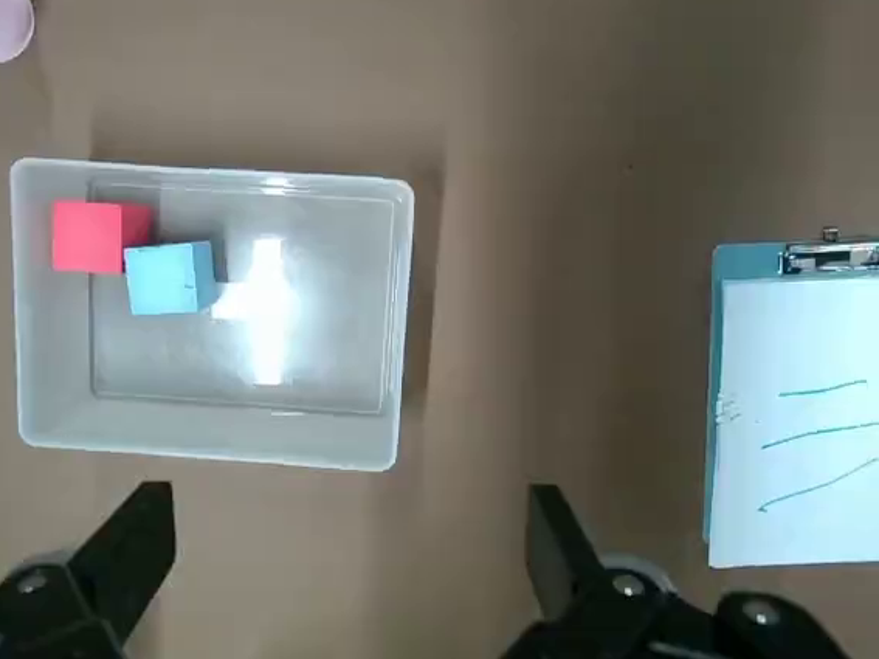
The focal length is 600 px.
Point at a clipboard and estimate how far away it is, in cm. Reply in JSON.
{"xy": [718, 383], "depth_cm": 58.8}
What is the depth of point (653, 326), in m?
0.583
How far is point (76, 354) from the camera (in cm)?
57.2
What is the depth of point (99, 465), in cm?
61.4
